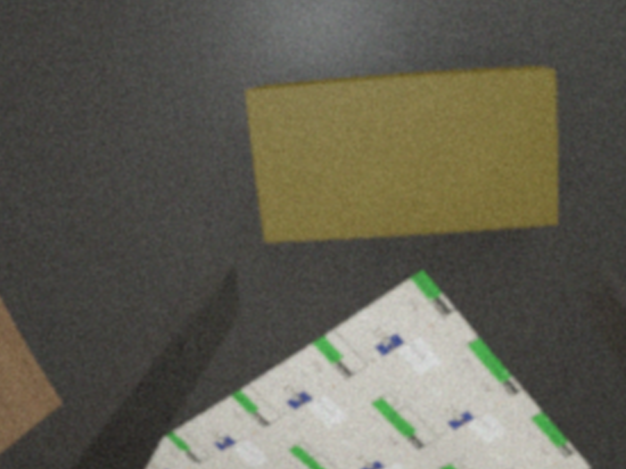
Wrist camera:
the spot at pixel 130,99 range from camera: 30.9 cm
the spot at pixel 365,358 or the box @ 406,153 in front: the box @ 406,153
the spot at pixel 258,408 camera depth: 36.8 cm
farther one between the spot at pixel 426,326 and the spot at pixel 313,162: the spot at pixel 426,326
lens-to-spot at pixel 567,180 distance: 27.8 cm
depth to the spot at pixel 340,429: 36.2 cm
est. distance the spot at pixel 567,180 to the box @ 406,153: 10.0 cm
